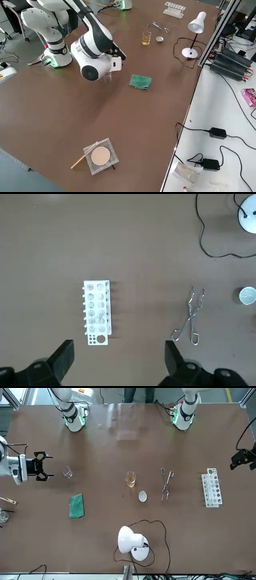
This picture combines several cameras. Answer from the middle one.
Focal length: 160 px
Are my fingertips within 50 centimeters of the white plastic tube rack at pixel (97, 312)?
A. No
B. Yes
B. Yes
